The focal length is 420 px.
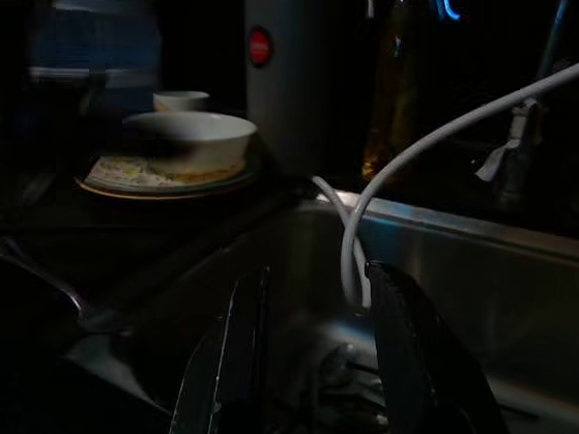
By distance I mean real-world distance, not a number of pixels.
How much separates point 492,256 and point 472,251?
2.1 cm

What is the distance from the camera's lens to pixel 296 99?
0.508 metres

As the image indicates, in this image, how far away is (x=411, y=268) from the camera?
51.4cm

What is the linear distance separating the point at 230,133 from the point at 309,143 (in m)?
0.102

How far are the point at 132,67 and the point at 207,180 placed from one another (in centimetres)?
30.2

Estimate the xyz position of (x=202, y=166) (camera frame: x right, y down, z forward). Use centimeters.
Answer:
(-9.6, -5.7, 46.0)

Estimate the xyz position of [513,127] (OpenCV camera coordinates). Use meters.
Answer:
(0.249, -0.100, 0.465)

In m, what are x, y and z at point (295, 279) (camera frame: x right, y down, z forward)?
(0.008, 0.078, 0.533)

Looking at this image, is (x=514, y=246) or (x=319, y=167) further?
(x=319, y=167)

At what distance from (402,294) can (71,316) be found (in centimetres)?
24.7

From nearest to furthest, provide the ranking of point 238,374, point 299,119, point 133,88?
point 238,374 < point 299,119 < point 133,88

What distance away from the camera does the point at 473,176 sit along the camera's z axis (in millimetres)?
543

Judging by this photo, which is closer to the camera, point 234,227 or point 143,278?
point 143,278

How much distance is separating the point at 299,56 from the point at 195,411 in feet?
1.562

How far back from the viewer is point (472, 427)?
63 mm

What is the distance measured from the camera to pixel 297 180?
21.73 inches

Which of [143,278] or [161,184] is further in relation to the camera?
[161,184]

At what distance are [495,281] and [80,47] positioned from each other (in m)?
0.638

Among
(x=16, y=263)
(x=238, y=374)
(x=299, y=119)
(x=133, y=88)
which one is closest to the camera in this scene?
(x=238, y=374)

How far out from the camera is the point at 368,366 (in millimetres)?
521

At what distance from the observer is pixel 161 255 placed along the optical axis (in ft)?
1.194

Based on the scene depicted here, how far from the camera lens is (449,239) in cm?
48.9

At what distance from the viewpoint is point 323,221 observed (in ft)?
1.735
